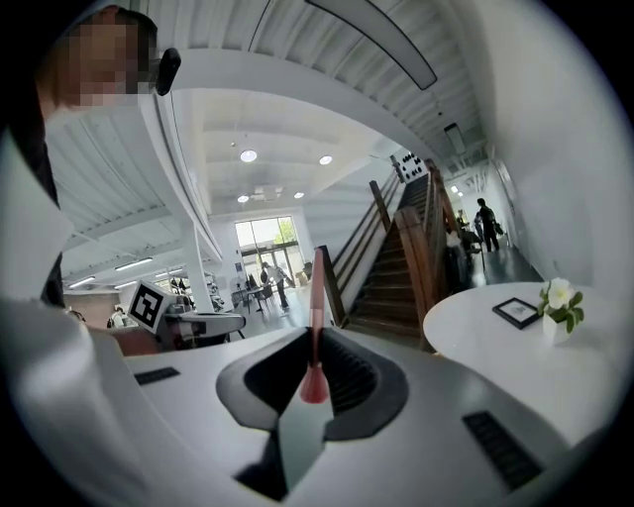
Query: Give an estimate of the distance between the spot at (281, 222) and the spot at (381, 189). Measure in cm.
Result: 557.7 cm
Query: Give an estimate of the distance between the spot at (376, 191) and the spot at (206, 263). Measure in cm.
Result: 733.9 cm
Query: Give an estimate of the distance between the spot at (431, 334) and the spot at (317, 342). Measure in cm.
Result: 53.0 cm
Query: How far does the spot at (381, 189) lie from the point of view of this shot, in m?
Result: 3.609 m
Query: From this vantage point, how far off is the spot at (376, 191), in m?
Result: 3.419 m
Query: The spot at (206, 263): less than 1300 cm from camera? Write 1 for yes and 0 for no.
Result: 1
